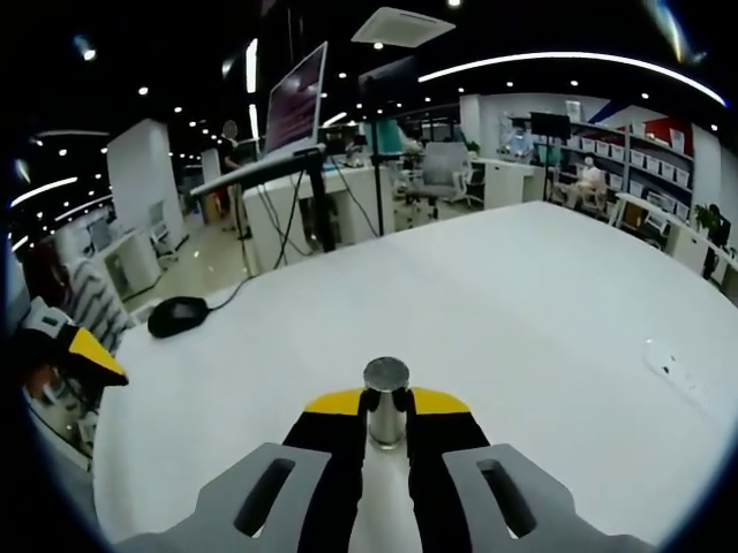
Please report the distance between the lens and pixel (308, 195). about 168.0cm
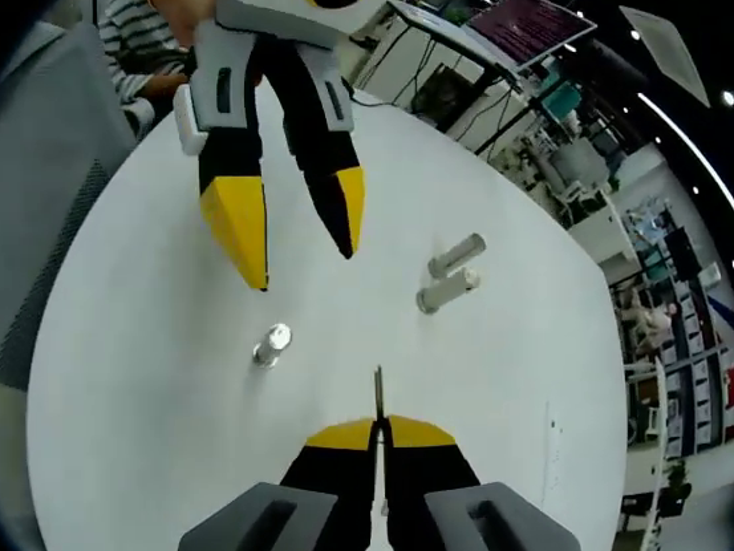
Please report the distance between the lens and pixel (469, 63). about 133.9cm
